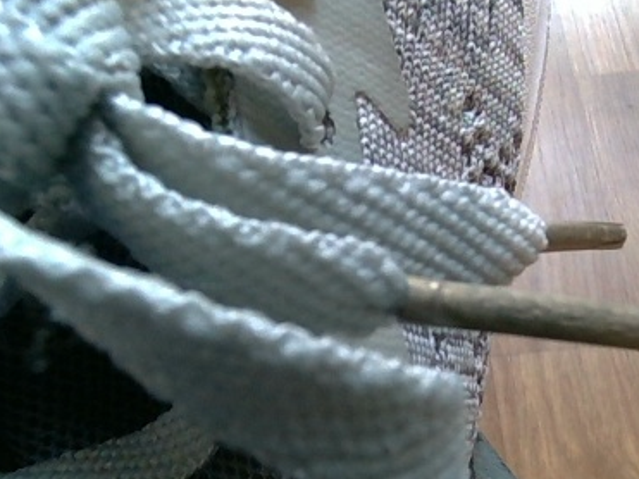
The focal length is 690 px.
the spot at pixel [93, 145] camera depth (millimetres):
66
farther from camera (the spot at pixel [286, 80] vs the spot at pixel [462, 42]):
spot at pixel [462, 42]
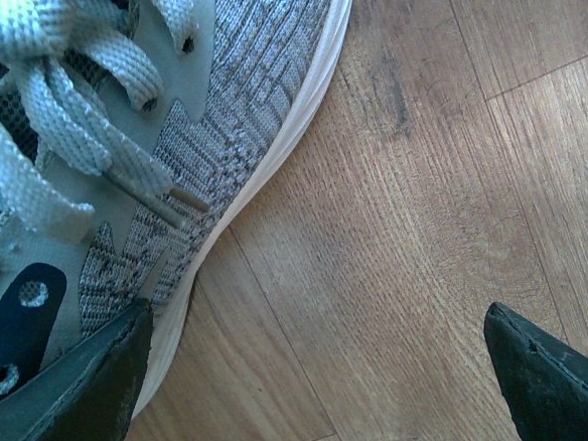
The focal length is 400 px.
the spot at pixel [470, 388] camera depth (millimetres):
174
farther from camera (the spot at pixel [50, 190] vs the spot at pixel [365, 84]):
spot at pixel [365, 84]
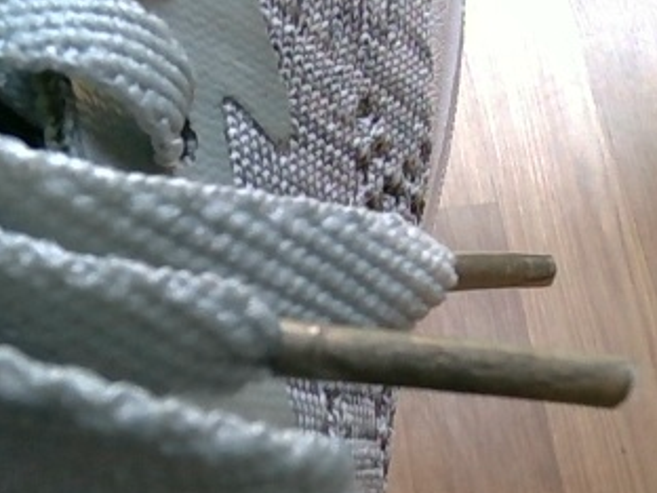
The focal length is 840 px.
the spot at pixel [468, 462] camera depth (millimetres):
588
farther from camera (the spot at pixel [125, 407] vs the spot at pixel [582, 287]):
spot at pixel [582, 287]
